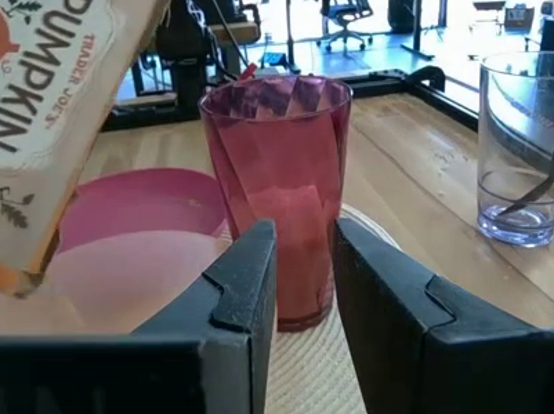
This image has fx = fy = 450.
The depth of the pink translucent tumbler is 29.4 cm.
